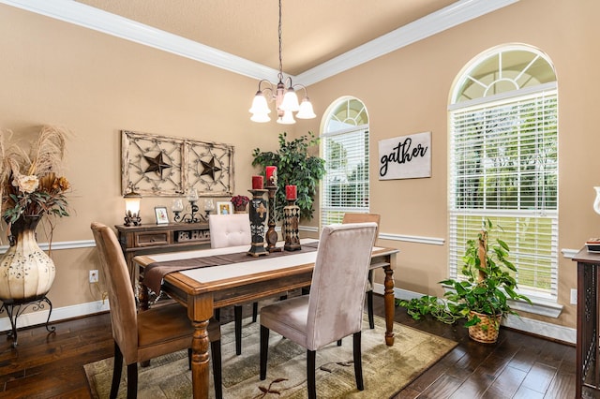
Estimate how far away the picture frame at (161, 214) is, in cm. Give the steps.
Endpoints: (161, 206), (161, 224)
Physical span: about 20.5 cm
Apparent span = 224 - 206 = 18 px
Focal length: about 310 px
Depth = focal length * physical span / apparent span = 310 * 20.5 / 18 = 353.1 cm
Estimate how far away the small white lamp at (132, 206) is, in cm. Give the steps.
Endpoints: (132, 191), (132, 225)
Physical span: about 35.8 cm
Apparent span = 225 - 191 = 34 px
Depth = focal length * physical span / apparent span = 310 * 35.8 / 34 = 326.4 cm
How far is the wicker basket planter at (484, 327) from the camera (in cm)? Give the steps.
Endpoints: (467, 328), (499, 332)
Physical span: about 25.7 cm
Apparent span = sqrt((499 - 467)^2 + (332 - 328)^2) = 32 px
Depth = focal length * physical span / apparent span = 310 * 25.7 / 32 = 249.0 cm
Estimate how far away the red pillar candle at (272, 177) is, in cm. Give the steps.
Endpoints: (272, 165), (271, 186)
Physical span: about 14.5 cm
Apparent span = sqrt((272 - 271)^2 + (186 - 165)^2) = 21 px
Depth = focal length * physical span / apparent span = 310 * 14.5 / 21 = 214.0 cm
